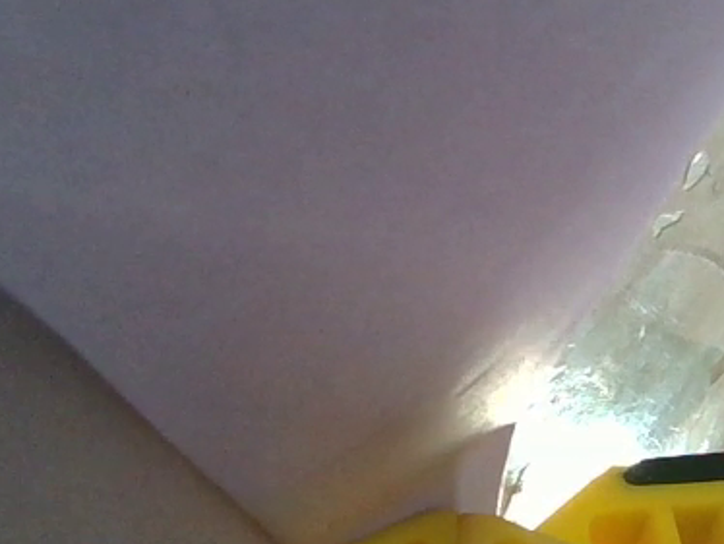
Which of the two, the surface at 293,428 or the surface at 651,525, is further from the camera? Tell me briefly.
The surface at 651,525 lies farther out.
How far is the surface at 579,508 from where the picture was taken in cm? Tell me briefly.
Maybe 11.7 cm.
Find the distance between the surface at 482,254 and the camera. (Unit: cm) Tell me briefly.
I'd estimate 8.0 cm.
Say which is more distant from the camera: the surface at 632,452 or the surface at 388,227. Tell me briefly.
Farther: the surface at 632,452
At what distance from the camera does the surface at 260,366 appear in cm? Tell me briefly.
6.4 cm from the camera.
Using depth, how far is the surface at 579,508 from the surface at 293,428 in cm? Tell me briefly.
~6.6 cm
